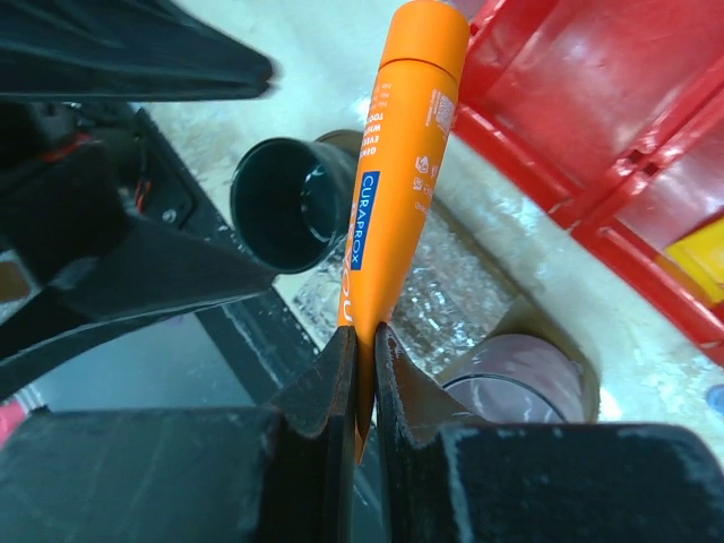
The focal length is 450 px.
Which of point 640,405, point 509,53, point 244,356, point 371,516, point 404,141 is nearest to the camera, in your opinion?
point 404,141

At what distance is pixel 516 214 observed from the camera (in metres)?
0.33

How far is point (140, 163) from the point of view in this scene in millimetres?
481

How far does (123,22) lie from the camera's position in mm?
114

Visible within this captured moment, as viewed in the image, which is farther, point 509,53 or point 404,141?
point 509,53

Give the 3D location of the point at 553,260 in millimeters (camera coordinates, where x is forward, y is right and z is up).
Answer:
(325, 134, 13)

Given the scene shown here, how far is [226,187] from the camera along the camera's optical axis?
1.489ft

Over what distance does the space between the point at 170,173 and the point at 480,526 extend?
51.5 centimetres

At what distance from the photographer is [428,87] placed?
14.1 centimetres

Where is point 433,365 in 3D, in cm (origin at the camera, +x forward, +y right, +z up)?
(26.7, 3.8, -5.2)

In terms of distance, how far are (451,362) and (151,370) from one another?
0.45 m

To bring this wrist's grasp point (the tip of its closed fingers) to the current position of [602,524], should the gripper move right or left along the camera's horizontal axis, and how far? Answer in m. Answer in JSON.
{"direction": "right", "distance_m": 0.016}

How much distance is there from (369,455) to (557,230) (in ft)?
0.90

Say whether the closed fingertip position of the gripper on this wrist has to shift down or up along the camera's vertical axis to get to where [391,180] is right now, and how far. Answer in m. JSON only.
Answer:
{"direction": "up", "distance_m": 0.049}

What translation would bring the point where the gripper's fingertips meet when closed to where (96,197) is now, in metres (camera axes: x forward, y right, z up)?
(0.030, -0.110, 0.051)

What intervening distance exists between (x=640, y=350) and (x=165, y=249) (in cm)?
30.9

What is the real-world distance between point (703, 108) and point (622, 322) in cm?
15.5

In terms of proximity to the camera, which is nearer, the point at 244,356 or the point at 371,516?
the point at 371,516

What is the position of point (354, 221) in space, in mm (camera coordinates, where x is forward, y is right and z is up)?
(146, -5, 19)

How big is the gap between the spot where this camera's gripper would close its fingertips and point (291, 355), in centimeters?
32.1

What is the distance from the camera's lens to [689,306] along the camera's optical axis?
0.836ft

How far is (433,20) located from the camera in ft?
0.47

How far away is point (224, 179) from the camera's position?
1.488 feet

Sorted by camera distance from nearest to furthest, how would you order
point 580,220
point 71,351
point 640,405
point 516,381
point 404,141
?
point 404,141 → point 71,351 → point 516,381 → point 580,220 → point 640,405

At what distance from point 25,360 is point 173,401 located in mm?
434

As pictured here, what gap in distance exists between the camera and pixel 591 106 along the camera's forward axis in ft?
0.96

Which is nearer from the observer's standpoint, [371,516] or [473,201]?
[473,201]
